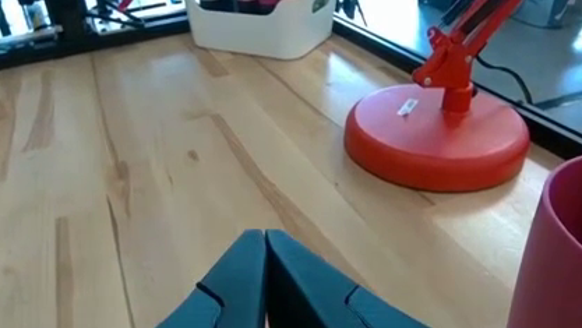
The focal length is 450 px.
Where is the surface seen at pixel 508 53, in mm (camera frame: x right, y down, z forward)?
(1237, -632, 2808)

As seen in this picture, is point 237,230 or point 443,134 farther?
point 443,134

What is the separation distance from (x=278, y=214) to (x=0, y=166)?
0.281 metres

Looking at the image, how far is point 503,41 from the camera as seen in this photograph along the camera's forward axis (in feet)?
9.788

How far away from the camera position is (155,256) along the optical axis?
0.309 metres

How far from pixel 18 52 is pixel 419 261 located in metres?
0.633

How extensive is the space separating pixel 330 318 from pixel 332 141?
37.2 centimetres

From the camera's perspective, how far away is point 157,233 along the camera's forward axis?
0.328m

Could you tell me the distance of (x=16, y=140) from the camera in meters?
0.453

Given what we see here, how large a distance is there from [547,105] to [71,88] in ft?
7.389

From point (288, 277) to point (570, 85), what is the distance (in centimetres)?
274.0

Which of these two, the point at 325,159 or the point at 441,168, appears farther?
the point at 325,159

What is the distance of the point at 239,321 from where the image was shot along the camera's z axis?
62 millimetres

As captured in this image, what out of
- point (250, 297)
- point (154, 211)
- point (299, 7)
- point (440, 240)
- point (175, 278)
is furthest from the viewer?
point (299, 7)

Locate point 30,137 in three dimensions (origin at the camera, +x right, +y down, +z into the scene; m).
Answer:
(-0.279, -0.029, 0.455)

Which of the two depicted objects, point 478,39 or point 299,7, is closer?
point 478,39

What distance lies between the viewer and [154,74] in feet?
1.924

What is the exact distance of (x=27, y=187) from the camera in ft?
1.242

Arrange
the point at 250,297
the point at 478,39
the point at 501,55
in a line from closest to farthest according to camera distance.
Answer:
the point at 250,297 → the point at 478,39 → the point at 501,55

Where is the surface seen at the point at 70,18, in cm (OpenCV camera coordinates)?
(-33.4, -22.1, 65.5)

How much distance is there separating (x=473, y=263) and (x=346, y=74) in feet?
1.018

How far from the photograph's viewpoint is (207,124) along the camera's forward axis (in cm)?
46.6

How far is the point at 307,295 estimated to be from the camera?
0.072 meters
